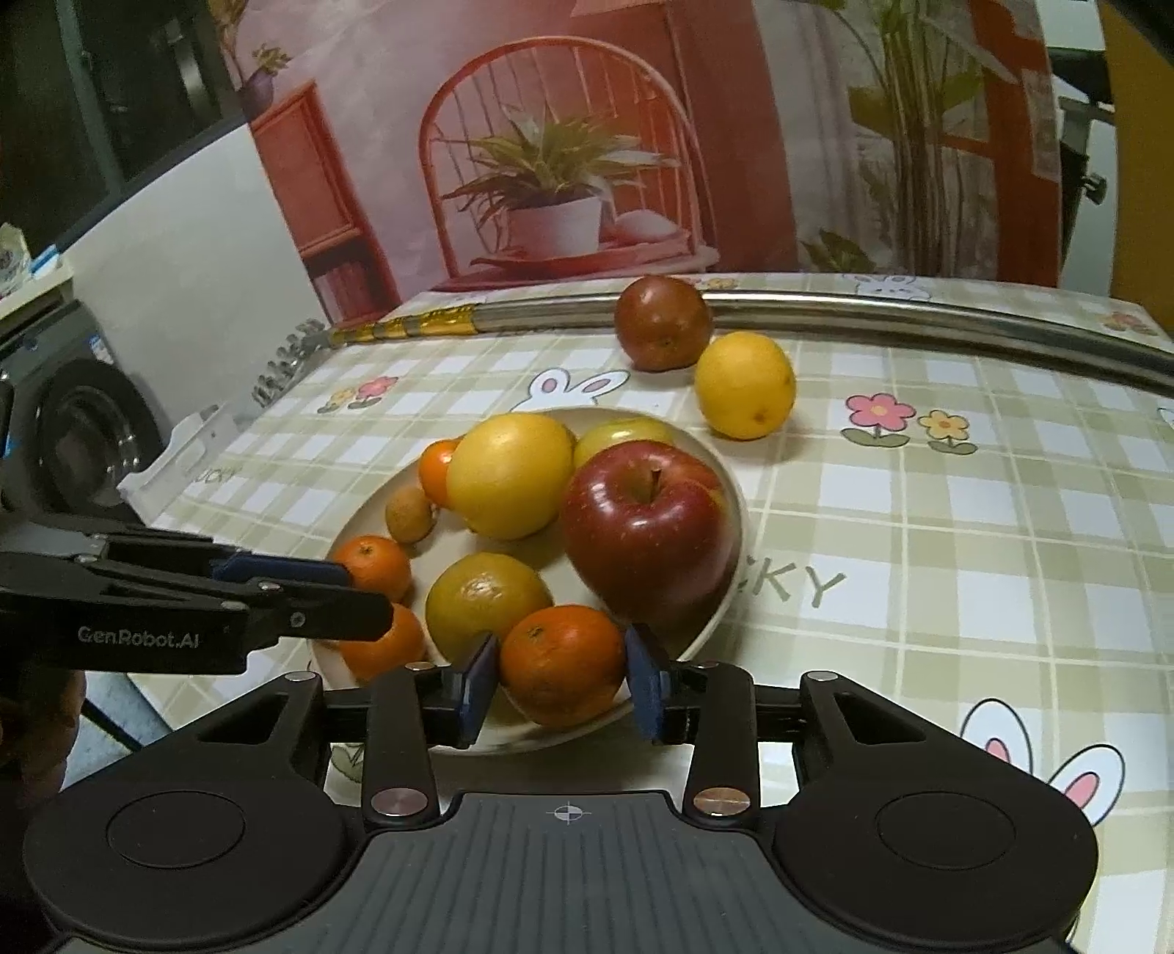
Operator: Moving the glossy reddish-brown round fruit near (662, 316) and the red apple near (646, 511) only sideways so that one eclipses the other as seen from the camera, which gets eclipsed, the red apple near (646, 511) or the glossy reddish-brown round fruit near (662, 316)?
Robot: the glossy reddish-brown round fruit
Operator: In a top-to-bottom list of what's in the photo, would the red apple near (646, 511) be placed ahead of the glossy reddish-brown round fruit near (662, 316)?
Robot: no
